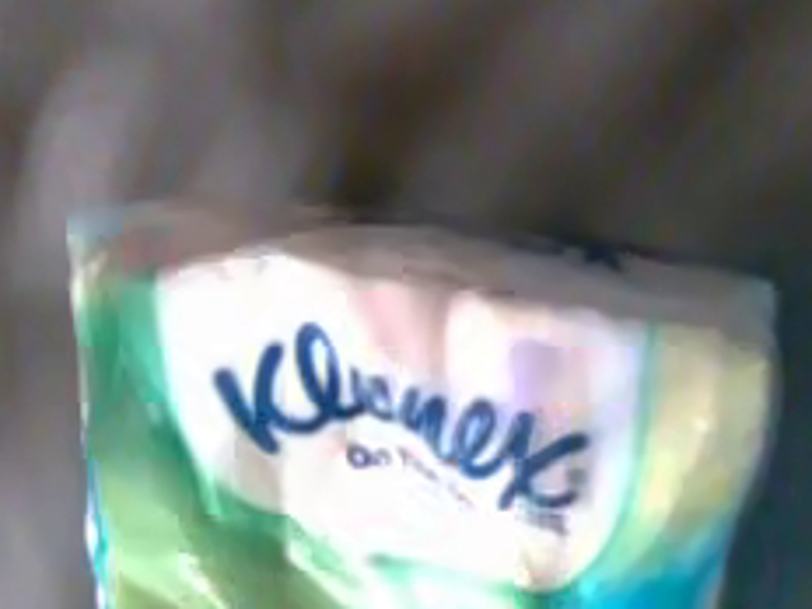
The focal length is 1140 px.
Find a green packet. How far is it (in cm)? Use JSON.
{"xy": [425, 425], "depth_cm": 8.6}
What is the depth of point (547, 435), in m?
0.085
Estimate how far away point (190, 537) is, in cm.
9.4
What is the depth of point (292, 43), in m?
0.102
